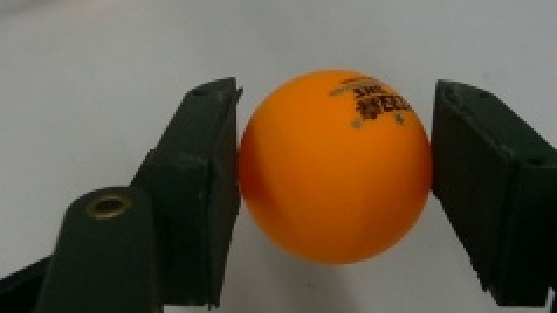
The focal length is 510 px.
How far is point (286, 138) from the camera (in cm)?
8.0
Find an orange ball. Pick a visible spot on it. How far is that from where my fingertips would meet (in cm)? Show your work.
Where the fingertips would meet: pixel (334, 120), depth ≈ 11.2 cm
Orange ball: pixel (333, 143), depth ≈ 7.7 cm
Forward = object depth − fingertip depth = 7.7 − 11.2 = -3.5 cm
Right of the fingertips ≈ -0.3 cm
Down from the fingertips ≈ 0.2 cm
Distance = √(forward² + right² + down²) = √((-3.5)² + (-0.3)² + 0.2²) = 3.5 cm
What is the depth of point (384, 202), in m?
0.078
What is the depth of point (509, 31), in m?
0.191
